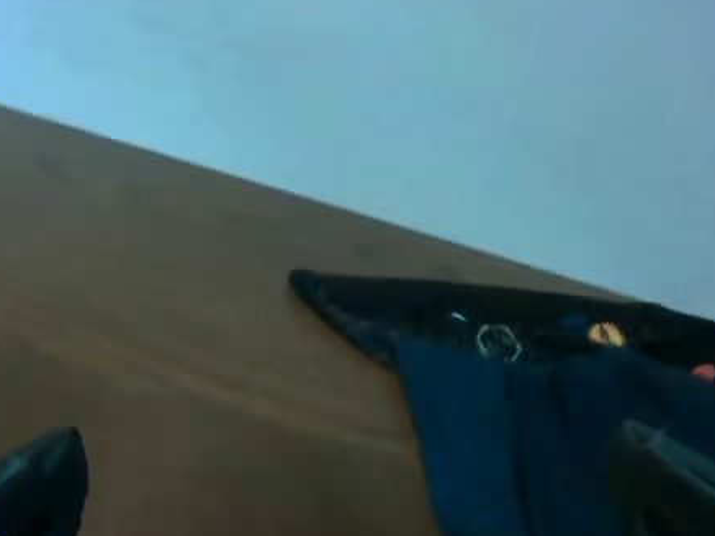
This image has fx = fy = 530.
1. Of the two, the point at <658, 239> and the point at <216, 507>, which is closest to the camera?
point at <216, 507>
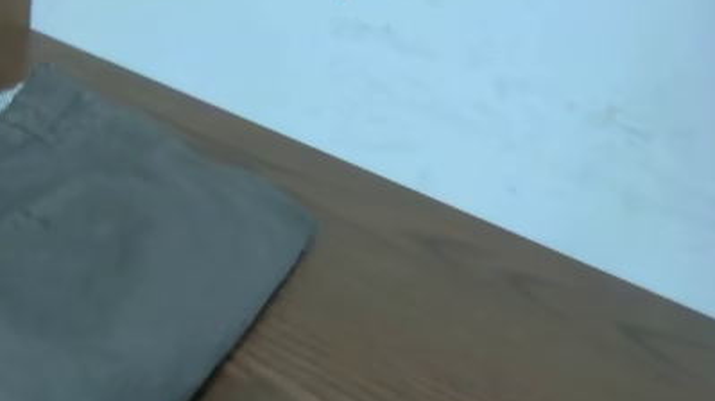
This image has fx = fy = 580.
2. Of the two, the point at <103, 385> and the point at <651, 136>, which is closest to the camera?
point at <103, 385>
